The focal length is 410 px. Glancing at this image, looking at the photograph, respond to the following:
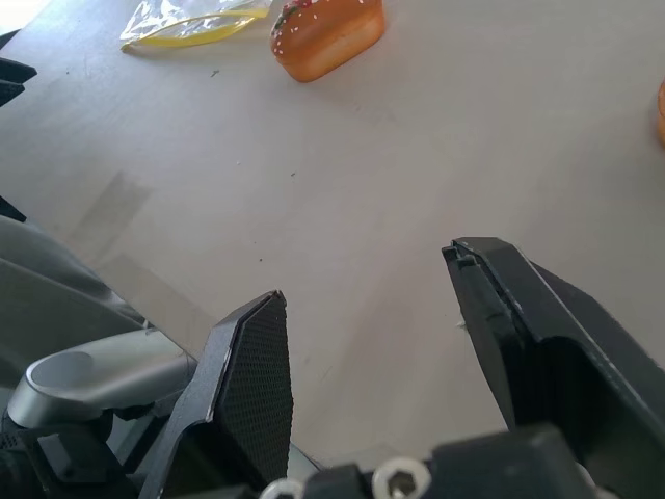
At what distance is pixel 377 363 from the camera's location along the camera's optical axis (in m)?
0.168

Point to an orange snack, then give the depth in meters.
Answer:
(327, 36), 0.261 meters

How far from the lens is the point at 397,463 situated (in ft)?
0.197

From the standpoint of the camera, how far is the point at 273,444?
7.7 cm

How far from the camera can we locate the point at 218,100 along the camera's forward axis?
12.36 inches

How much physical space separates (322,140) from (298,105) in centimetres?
4.3

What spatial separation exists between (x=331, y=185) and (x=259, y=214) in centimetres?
4.6

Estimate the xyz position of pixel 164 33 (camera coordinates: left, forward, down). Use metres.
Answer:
(0.163, 0.409, -0.217)

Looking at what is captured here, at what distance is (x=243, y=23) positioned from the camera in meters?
0.367

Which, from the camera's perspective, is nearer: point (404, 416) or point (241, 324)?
point (241, 324)

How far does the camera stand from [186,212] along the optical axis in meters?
0.269

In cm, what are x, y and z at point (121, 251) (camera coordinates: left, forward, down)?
(14.1, 28.0, 0.1)

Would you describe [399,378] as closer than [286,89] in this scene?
Yes

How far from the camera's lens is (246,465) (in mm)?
67

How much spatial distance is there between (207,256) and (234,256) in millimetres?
20

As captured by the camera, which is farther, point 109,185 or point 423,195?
point 109,185

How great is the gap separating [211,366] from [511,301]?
2.03 inches

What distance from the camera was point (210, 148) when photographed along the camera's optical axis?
0.290 metres
